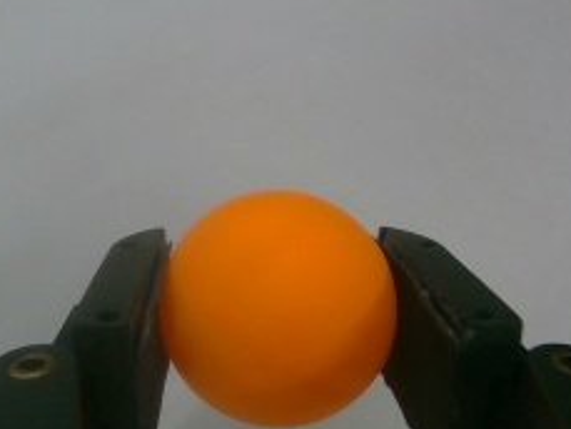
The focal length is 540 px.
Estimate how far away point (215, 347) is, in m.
0.074
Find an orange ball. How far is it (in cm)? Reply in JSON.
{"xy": [280, 288], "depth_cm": 6.9}
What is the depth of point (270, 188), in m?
0.214
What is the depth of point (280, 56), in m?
0.254
